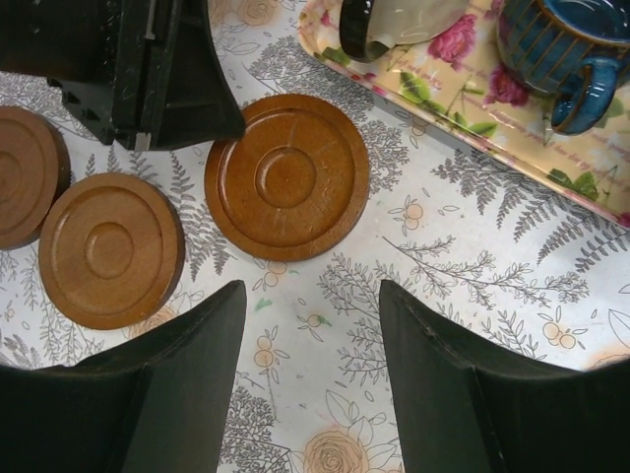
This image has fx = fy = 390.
Of the floral tray at column 449, row 79 and the coaster at column 287, row 187, the object located closer to the end-effector's fingertips is the coaster.
In the photo, the dark blue cup appears, relative to the coaster at column 287, row 187, more to the right.
In this shot, the vertical image direction of the dark blue cup with respect to the coaster at column 287, row 187 is up.
